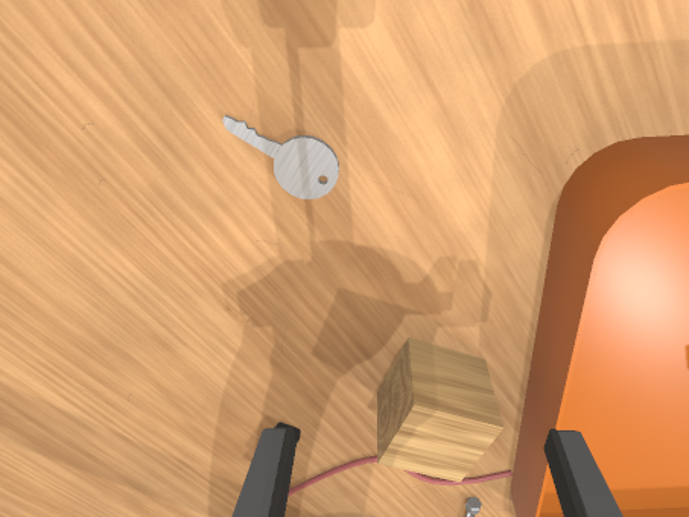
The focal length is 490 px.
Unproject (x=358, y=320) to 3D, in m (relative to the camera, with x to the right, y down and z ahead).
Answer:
(0.008, 0.032, 0.249)

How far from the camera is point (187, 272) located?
239mm

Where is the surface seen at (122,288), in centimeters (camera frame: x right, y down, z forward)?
(-10.6, 1.5, 24.5)

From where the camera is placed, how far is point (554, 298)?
21.8 centimetres

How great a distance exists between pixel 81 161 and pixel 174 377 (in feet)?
0.407

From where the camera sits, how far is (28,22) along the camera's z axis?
0.607 ft

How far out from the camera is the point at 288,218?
0.220 m

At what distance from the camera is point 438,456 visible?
0.768 ft

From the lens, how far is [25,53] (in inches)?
7.51

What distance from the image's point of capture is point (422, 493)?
0.327 m

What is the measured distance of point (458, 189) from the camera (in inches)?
8.21

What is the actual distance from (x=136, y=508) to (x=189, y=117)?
0.284m

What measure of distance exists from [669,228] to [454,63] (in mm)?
123
